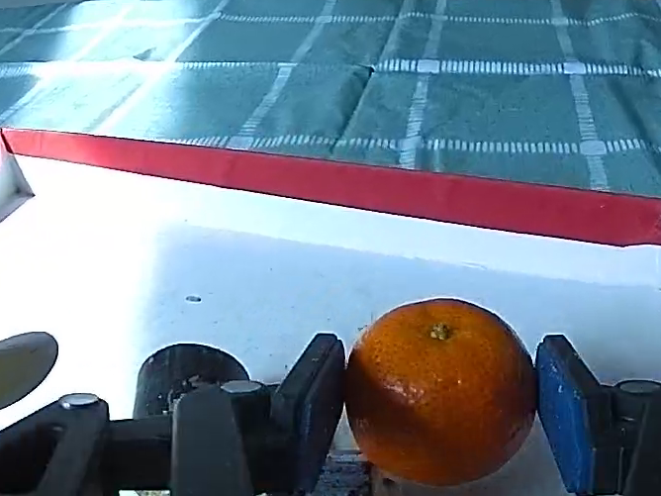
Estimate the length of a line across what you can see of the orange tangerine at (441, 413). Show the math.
Physical span ≈ 3.5 cm
Endpoints: (441, 298), (441, 487)
Span in pixels = 487 − 298 = 189 px
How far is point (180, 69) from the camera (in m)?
0.466
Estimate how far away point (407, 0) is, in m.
0.582
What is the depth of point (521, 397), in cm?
12.8
